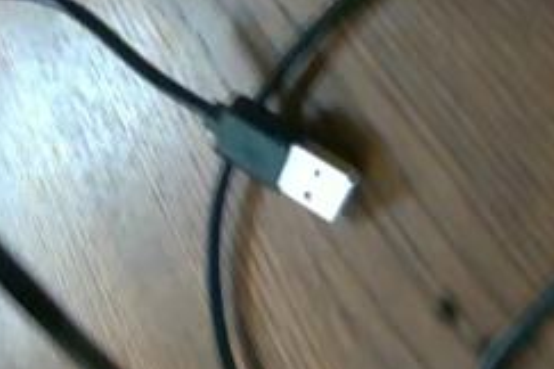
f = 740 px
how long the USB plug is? Approximately 33 mm.
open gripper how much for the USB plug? Approximately 13 mm.
